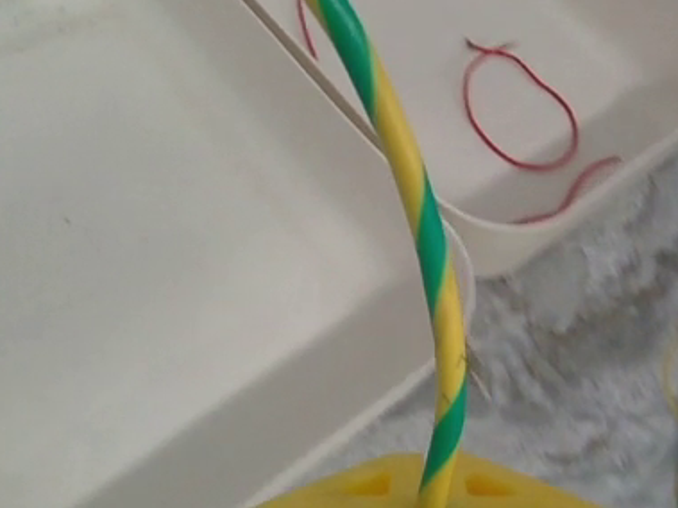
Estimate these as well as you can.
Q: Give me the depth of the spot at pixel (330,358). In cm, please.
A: It's roughly 37.0 cm from the lens.
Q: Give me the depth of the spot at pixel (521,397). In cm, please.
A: It's roughly 37.2 cm from the lens.
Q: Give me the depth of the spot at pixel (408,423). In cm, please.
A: It's roughly 36.2 cm from the lens.
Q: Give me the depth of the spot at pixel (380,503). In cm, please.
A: It's roughly 7.6 cm from the lens.
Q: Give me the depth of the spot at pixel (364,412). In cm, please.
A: It's roughly 28.5 cm from the lens.
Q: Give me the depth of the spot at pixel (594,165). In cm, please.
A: It's roughly 44.3 cm from the lens.
